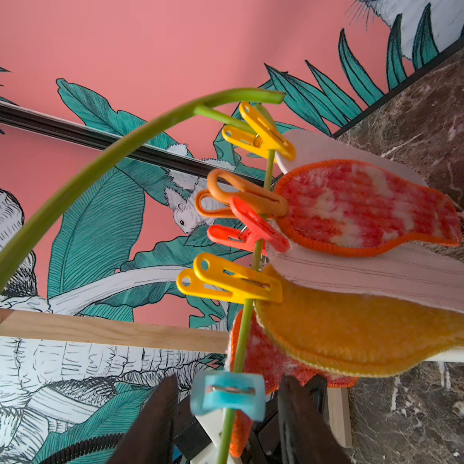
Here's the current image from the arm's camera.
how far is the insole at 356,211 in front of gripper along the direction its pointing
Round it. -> The insole at 356,211: 13 centimeters.
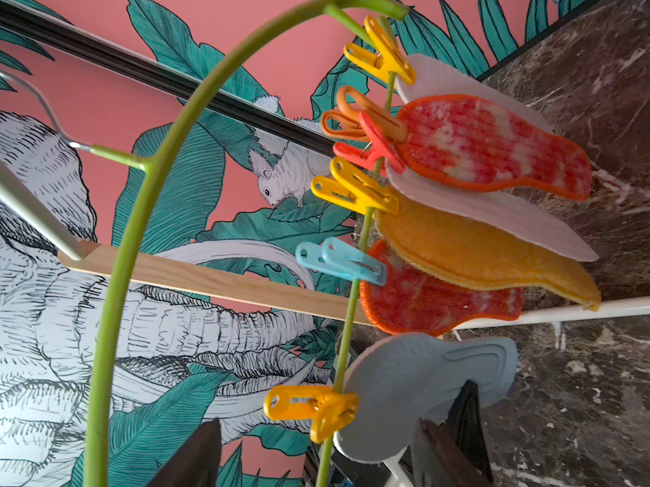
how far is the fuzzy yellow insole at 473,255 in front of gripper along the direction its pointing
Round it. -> The fuzzy yellow insole at 473,255: 12 centimeters.
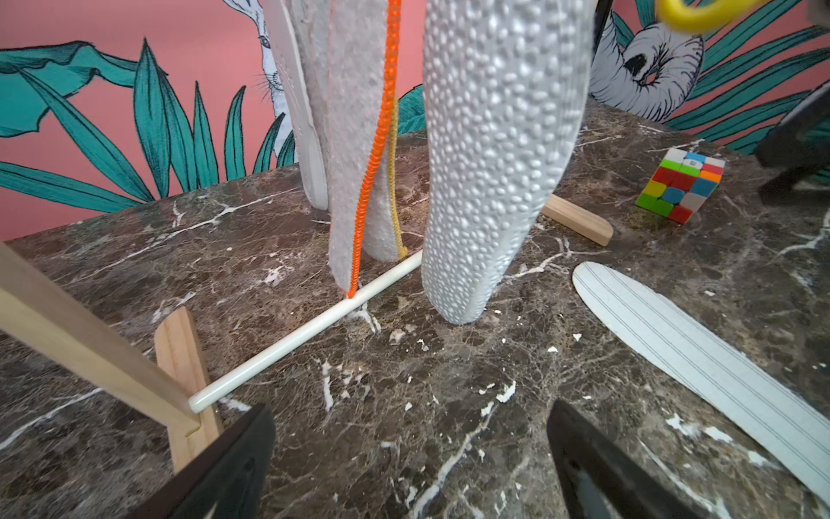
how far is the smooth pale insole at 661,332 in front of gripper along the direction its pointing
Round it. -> The smooth pale insole at 661,332: 14 centimeters.
